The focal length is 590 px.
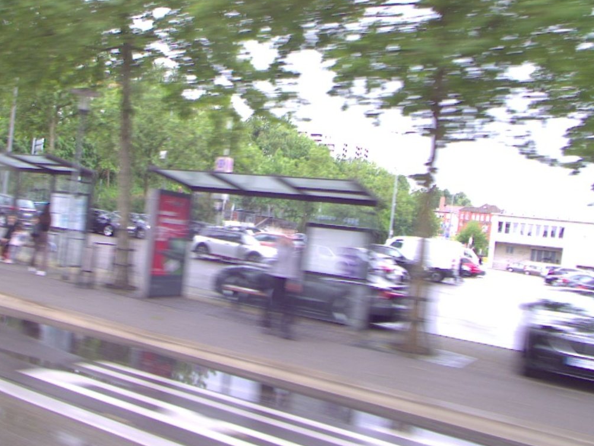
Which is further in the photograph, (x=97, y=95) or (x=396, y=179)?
(x=396, y=179)

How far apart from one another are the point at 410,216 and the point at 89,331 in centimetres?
7294

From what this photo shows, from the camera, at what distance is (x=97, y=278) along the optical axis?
14.9 m

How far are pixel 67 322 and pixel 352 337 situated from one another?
17.0 feet

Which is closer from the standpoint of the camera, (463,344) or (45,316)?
(45,316)

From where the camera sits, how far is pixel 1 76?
13.4 m

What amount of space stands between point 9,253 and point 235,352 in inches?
410

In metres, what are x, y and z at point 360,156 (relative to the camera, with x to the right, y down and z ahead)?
(7.02, -7.19, 68.28)

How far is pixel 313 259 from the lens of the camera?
12.3 m

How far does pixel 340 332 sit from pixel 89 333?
5.31 m

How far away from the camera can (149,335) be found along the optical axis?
27.0 feet

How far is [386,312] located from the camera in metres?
13.0

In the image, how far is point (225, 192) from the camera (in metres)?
13.3

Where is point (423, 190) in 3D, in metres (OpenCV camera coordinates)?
(2.18, -0.54, 10.61)

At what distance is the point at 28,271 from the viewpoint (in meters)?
14.2

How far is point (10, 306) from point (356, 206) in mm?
6763

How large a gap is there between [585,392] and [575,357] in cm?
71

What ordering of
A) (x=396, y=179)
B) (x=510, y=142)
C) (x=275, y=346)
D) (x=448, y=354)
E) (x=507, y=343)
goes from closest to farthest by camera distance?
(x=275, y=346) → (x=448, y=354) → (x=510, y=142) → (x=507, y=343) → (x=396, y=179)

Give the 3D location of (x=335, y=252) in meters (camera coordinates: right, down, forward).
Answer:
(0.76, 0.58, 12.11)

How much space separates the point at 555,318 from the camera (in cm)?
979

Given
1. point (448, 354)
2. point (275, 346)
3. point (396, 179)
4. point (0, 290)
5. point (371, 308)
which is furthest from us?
point (396, 179)

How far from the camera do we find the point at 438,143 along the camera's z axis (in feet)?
34.4
